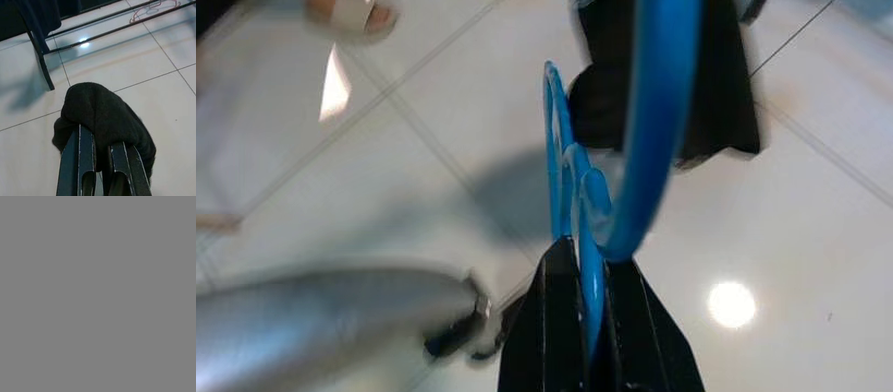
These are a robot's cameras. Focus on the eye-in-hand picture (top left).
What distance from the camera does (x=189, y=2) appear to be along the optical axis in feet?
3.73

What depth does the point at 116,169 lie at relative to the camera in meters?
0.07

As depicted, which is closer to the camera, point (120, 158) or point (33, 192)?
point (120, 158)

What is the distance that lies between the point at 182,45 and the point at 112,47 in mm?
359

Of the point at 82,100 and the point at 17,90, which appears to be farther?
the point at 17,90

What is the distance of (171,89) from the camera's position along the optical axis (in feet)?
2.92

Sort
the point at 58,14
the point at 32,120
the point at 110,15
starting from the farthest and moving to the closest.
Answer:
the point at 110,15 → the point at 32,120 → the point at 58,14

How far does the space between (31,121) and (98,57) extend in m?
0.48

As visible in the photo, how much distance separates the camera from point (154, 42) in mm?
1015

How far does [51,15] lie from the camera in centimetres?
69.0

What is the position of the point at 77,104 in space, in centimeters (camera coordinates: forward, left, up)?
(9.4, 1.0, -0.3)

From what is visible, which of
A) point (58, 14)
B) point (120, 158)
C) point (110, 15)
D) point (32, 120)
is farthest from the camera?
point (110, 15)

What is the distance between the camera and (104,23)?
1100mm

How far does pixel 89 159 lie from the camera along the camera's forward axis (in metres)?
0.07

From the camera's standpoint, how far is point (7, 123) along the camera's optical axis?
2.806 feet

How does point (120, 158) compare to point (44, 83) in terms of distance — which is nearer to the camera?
point (120, 158)

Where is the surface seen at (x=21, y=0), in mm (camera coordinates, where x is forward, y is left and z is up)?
(514, 220, 284)

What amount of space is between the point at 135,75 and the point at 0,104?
0.69m

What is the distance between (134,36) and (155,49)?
14.2cm

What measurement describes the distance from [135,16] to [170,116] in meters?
0.63

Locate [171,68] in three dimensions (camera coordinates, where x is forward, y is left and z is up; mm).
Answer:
(939, -358, 145)

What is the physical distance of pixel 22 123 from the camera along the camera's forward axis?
33.52 inches
